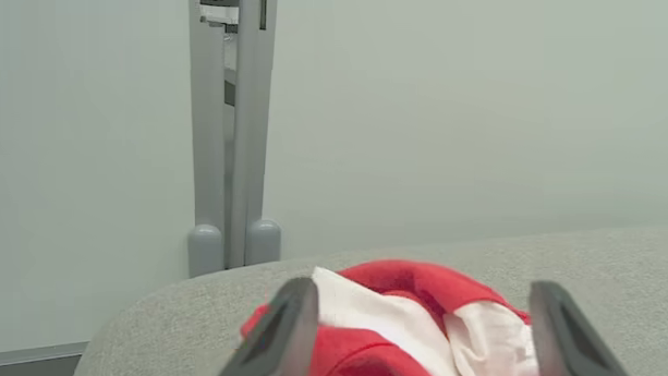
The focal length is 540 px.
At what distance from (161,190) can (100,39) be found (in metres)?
0.163

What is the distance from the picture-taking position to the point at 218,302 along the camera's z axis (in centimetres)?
33.0

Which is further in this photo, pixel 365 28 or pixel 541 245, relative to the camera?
pixel 365 28

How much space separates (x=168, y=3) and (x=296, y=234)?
30.0 centimetres

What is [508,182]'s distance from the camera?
0.768 meters

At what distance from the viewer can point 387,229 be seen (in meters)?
0.741

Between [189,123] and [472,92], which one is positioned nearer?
[189,123]

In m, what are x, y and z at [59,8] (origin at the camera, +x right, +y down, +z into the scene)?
(-0.237, -0.155, 0.513)

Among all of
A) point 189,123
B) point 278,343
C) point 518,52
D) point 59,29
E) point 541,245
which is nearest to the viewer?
point 278,343

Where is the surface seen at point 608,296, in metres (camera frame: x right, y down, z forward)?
(0.199, 0.078, 0.363)

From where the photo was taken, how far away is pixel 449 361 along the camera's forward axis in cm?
15.5

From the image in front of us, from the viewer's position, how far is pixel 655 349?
31.2cm

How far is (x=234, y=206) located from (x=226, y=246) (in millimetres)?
55

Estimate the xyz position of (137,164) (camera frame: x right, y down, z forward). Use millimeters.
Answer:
(-204, -23, 598)

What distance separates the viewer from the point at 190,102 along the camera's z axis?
587 millimetres

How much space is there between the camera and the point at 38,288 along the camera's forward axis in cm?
62.5

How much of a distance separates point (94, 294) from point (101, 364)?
377mm

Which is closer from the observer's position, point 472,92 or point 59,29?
point 59,29

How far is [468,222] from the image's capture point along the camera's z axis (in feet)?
2.570

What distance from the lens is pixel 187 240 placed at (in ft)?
2.132

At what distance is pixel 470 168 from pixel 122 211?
43.8 cm

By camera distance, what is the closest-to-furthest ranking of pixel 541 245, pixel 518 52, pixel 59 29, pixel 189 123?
1. pixel 541 245
2. pixel 59 29
3. pixel 189 123
4. pixel 518 52

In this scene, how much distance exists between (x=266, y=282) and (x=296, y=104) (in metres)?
0.314
